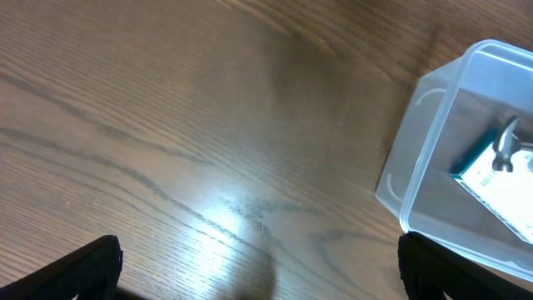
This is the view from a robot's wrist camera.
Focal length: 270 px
What direction, left or right, puts the gripper in line with the container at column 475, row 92? right
which way to nudge the arm for the hammer, left or right right
How far in front of the tool tip does the hammer sit along the gripper's axis, ignoring sideways offset, in millimetres? Just the number. 201
